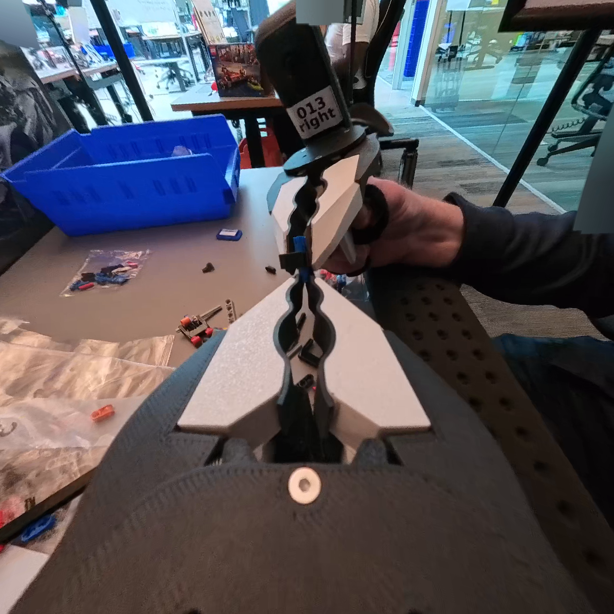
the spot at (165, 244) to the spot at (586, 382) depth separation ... 9 cm.
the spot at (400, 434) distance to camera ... 6 cm.
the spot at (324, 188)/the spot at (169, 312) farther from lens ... The spot at (169, 312).
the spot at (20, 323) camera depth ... 29 cm.
